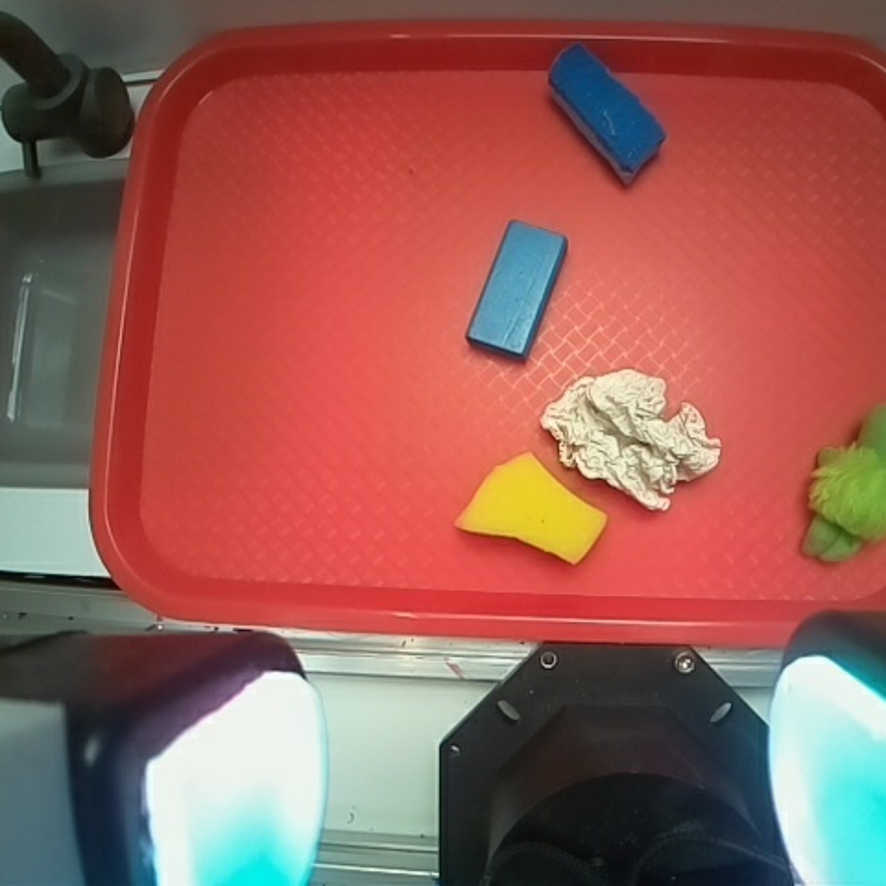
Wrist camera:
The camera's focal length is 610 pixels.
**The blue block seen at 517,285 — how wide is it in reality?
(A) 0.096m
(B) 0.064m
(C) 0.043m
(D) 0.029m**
(D)

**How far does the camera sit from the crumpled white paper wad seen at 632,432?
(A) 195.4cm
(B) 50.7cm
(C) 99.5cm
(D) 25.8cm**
(D)

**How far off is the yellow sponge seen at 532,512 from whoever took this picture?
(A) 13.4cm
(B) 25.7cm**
(B)

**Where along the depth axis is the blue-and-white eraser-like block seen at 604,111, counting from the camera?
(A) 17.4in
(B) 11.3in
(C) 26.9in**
(B)

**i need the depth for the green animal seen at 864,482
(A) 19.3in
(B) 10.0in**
(B)

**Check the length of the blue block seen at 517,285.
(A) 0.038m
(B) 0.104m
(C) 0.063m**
(C)

